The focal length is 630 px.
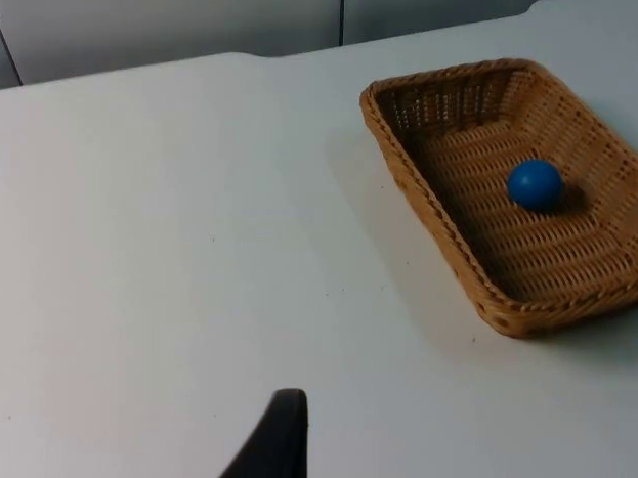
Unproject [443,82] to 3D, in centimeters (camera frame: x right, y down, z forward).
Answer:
(12.2, -15.3, 61.7)

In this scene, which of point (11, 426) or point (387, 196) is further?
point (387, 196)

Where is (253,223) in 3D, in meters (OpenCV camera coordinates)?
(-0.059, -0.014, 0.567)

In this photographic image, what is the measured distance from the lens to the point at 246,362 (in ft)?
1.52

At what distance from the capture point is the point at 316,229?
0.56m

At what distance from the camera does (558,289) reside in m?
0.50

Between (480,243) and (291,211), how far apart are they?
17.2 cm

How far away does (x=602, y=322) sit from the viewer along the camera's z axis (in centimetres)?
49.1

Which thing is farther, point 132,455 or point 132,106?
point 132,106

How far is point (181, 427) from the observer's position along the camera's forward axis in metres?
0.43

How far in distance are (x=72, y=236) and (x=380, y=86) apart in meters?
0.31

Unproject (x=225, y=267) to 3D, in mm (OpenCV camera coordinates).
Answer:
(-79, 24, 530)

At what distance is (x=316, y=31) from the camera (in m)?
0.83

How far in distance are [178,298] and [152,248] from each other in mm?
63

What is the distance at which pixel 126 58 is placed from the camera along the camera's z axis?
794 mm

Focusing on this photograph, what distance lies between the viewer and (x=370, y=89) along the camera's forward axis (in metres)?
0.60

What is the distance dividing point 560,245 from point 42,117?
0.54m

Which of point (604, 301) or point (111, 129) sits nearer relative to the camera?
point (604, 301)

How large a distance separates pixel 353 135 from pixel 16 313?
358 mm

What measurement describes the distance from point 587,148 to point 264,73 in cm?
36.8

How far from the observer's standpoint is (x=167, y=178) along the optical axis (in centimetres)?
61.0
